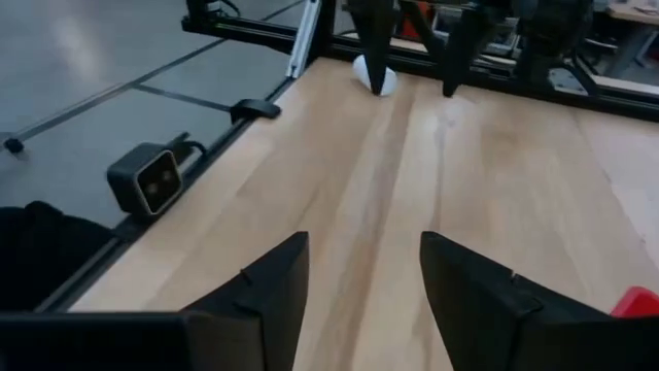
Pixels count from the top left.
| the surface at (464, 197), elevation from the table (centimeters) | 0.0 |
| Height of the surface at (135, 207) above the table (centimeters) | 2.0 |
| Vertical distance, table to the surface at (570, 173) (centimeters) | 0.0 |
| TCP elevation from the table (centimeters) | 13.1 |
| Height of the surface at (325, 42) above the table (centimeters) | 2.7 |
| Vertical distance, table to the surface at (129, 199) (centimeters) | 2.8 |
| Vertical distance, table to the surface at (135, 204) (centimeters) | 2.3 |
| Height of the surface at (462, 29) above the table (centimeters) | 13.9 |
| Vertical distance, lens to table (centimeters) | 21.5 |
